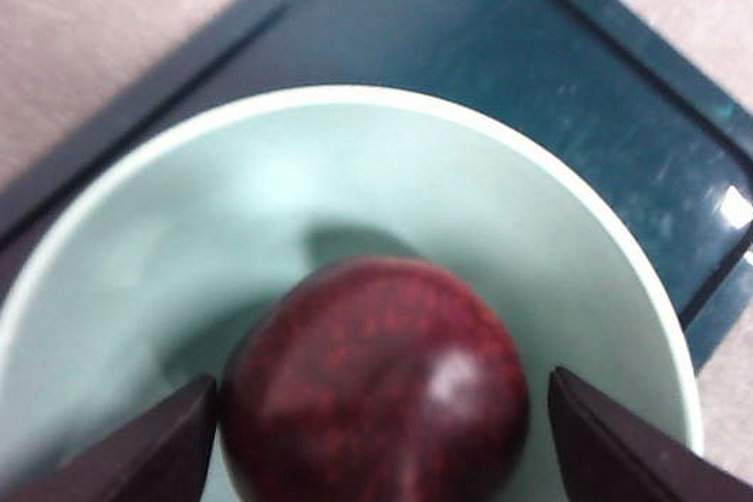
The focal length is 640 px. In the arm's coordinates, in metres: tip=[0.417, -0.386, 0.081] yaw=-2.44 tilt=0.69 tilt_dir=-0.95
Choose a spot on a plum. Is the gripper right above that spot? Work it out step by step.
Plum: at (375, 413)
Going straight down, the gripper lands at: (390, 389)
Offset right in the image ≈ -0.005 m
Offset up in the image ≈ -0.005 m
Image right, in the arm's axes = (cos(yaw), sin(yaw)) = (cos(-2.44), sin(-2.44)) = (-0.764, -0.645)
Image up, in the arm's axes = (-sin(yaw), cos(yaw)) = (0.645, -0.764)
Move = offset right × image right + offset up × image up = -0.005 × (-0.764, -0.645) + (-0.005) × (0.645, -0.764) = (0.001, 0.007) m
Target = tip + move = (0.417, -0.386) + (0.001, 0.007) = (0.418, -0.379) m
Length of the move = √(0.001² + 0.007²) = 0.007 m
Lined up (within 0.02 m)? 0.007 < 0.02, so yes
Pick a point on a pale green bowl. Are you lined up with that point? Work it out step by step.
Pale green bowl: at (147, 260)
Going straight down, the gripper lands at: (390, 389)
Offset right in the image ≈ -0.050 m
Offset up in the image ≈ 0.026 m
Image right, in the arm's axes = (cos(yaw), sin(yaw)) = (cos(-2.44), sin(-2.44)) = (-0.764, -0.645)
Image up, in the arm's axes = (-sin(yaw), cos(yaw)) = (0.645, -0.764)
Move = offset right × image right + offset up × image up = -0.050 × (-0.764, -0.645) + 0.026 × (0.645, -0.764) = (0.055, 0.012) m
Target = tip + move = (0.417, -0.386) + (0.055, 0.012) = (0.472, -0.374) m
Length of the move = √(0.055² + 0.012²) = 0.056 m
Lined up (within 0.02 m)? 0.056 ≥ 0.02, so no
